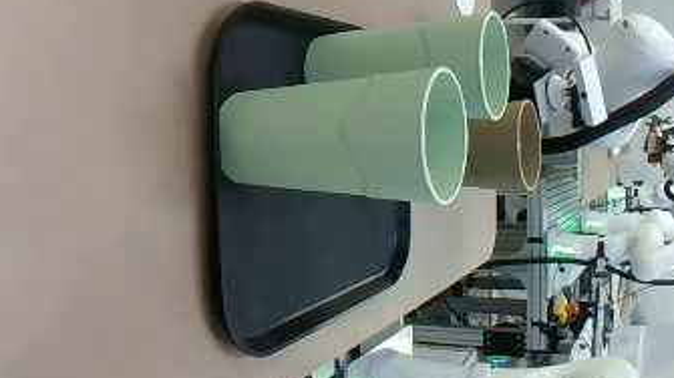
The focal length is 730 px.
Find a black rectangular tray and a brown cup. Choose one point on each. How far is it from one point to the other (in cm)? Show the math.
Black rectangular tray: at (300, 256), depth ≈ 61.3 cm
Brown cup: at (501, 145), depth ≈ 65.4 cm
Offset in the image plane ≈ 20.0 cm
Depth offset = 65.4 − 61.3 = 4.1 cm
Distance = √(offset in the image plane² + depth offset²) = √(20.0² + 4.1²) = 20.4 cm
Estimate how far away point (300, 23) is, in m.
0.584
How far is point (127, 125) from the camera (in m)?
0.413
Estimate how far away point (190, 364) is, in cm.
47.0
